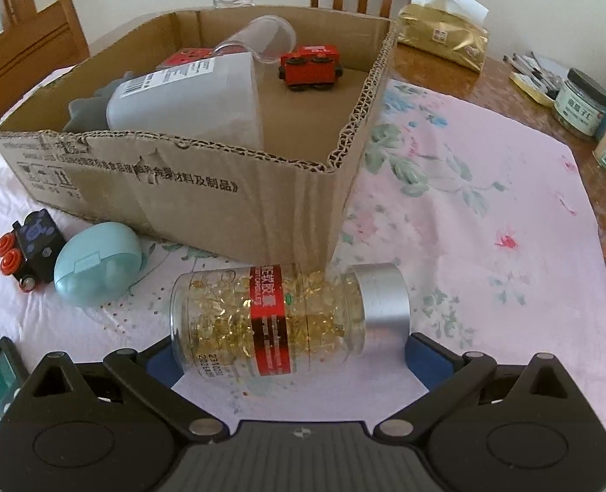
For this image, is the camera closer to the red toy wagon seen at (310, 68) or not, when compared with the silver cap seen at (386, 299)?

No.

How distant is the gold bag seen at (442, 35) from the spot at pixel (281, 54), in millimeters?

248

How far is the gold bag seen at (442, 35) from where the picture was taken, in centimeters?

33.5

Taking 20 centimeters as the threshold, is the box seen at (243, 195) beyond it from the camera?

No.

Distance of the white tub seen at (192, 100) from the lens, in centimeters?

14.3

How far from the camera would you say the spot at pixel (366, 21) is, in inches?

9.7

